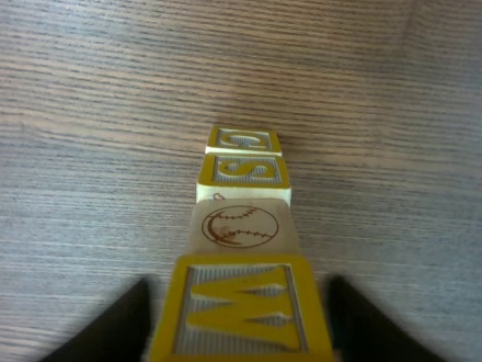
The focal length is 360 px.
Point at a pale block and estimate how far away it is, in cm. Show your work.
Pixel: (233, 140)
Opposite edges: (209, 139), (277, 141)
Span in the image = √((277 − 209)² + (141 − 139)²) = 68 px
True span ≈ 2.9 cm
Depth = focal length × true span ÷ span in the image = 360 × 2.9 ÷ 68 = 15.4 cm
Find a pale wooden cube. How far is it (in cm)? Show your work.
Pixel: (238, 225)
Opposite edges: (190, 225), (294, 225)
Span in the image = 294 − 190 = 104 px
True span ≈ 2.8 cm
Depth = focal length × true span ÷ span in the image = 360 × 2.8 ÷ 104 = 9.7 cm
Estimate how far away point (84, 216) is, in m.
0.181
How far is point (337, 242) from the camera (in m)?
0.189
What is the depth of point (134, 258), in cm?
19.1
